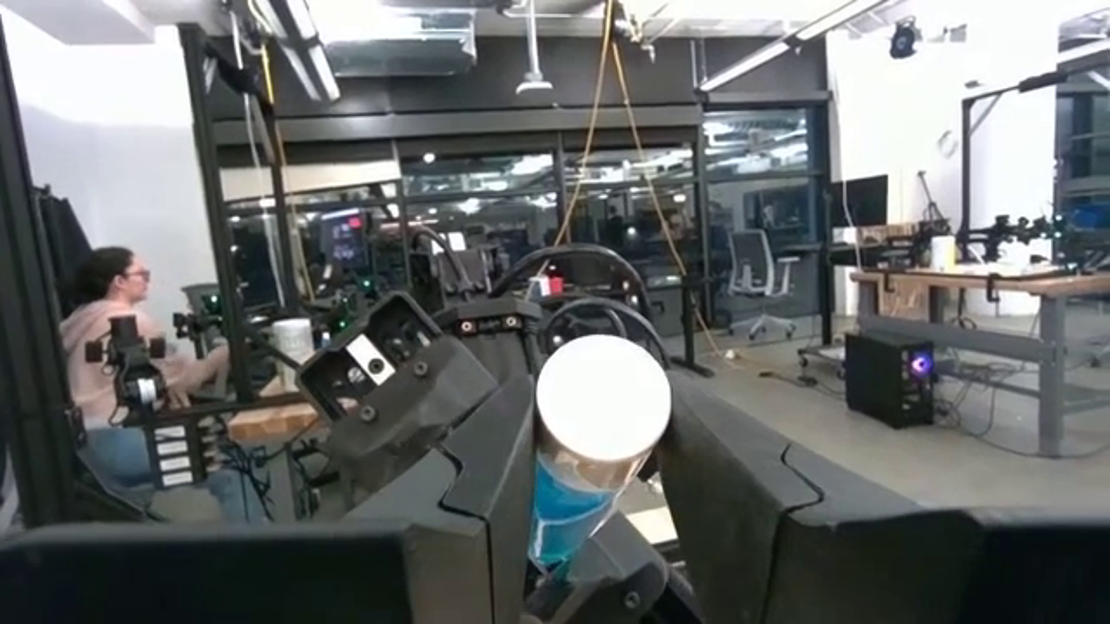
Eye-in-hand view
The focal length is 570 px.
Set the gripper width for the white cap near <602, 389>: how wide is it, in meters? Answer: 0.022 m
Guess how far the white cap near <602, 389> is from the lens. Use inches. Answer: 3.8 in
